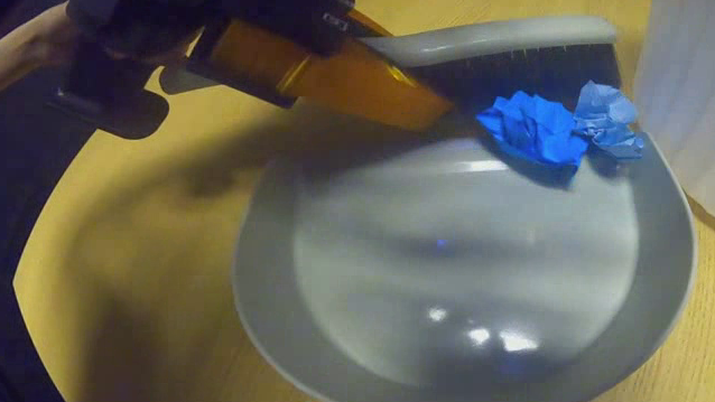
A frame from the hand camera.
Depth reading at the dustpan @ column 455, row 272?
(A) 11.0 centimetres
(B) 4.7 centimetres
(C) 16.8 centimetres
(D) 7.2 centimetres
(C) 16.8 centimetres
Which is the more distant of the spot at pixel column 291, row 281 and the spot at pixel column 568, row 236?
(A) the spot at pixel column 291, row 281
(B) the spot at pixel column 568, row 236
(A) the spot at pixel column 291, row 281
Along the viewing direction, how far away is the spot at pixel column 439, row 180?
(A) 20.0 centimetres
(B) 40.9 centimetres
(A) 20.0 centimetres
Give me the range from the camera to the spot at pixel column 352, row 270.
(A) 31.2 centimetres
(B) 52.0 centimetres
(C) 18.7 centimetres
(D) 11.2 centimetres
(C) 18.7 centimetres
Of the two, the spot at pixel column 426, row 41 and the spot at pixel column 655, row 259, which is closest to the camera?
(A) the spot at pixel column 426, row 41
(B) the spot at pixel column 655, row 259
(B) the spot at pixel column 655, row 259
